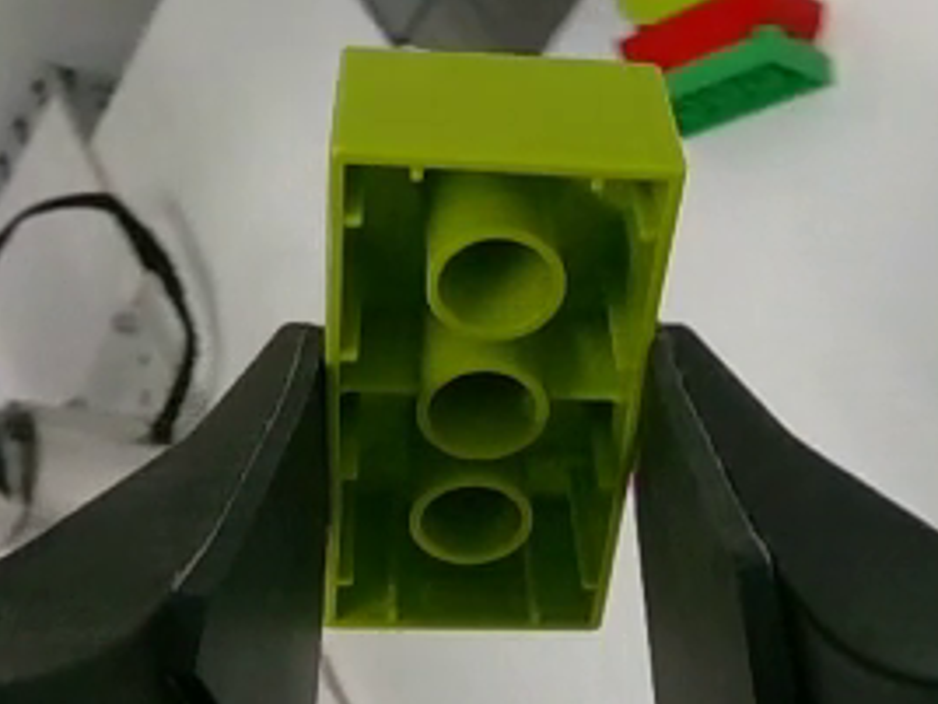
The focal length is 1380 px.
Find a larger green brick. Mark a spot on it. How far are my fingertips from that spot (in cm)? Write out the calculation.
Where the fingertips would meet: pixel (486, 354), depth ≈ 14.9 cm
Larger green brick: pixel (505, 187), depth ≈ 12.9 cm
Forward = object depth − fingertip depth = 12.9 − 14.9 = -2.0 cm
Right of the fingertips ≈ 0.2 cm
Down from the fingertips ≈ -1.8 cm
Straight-line distance = √(forward² + right² + down²) = √((-2.0)² + 0.2² + (-1.8)²) = 2.7 cm
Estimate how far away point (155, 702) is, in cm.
6.7
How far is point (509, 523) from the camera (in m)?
0.15
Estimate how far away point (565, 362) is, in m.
0.14
